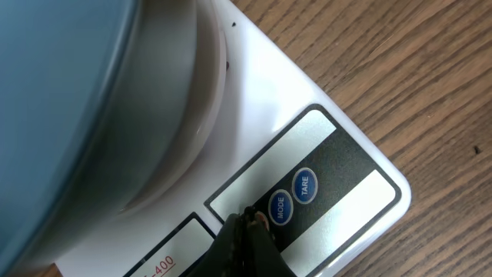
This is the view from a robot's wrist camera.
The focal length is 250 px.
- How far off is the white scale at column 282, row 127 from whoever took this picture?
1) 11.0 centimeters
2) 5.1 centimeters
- 1) 11.0 centimeters
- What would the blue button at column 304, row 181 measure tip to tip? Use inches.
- 0.6 inches.
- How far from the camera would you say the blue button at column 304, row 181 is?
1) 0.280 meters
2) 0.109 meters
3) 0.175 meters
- 2) 0.109 meters
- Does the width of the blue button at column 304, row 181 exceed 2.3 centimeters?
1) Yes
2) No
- 2) No
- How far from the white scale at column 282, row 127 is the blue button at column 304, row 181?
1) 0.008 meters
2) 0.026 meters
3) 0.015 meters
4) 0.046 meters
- 2) 0.026 meters
